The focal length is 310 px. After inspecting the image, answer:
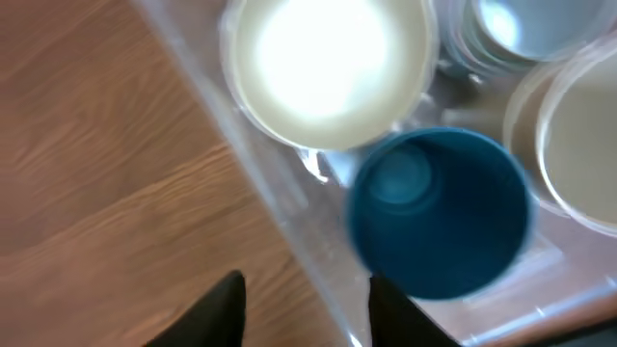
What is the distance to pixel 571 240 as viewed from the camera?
34.0 centimetres

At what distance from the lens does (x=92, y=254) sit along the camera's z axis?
43.4 cm

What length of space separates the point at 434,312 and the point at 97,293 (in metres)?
0.458

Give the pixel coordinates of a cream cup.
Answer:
(578, 145)

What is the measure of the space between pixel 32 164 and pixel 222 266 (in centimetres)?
29.9

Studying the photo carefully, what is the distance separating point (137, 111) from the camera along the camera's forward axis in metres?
0.391

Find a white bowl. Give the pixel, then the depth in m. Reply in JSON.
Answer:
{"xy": [328, 66], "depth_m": 0.317}

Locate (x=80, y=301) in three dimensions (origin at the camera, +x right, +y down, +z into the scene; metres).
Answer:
(-0.333, 0.184, 0.450)

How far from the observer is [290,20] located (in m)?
0.302

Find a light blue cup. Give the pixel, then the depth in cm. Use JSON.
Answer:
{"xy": [522, 23], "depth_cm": 25.2}

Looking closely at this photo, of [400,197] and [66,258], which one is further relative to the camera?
[66,258]

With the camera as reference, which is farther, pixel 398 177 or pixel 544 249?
pixel 544 249

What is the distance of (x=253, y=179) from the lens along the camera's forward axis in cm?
38.3

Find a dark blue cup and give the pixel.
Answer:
[439,212]

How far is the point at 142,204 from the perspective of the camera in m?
0.411

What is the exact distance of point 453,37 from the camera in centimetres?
23.7

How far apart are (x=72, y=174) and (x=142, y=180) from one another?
4.09 inches

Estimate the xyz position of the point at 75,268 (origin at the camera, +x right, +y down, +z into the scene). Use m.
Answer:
(-0.334, 0.134, 0.442)

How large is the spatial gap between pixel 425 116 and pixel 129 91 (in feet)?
1.173

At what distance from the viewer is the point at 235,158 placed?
382 millimetres
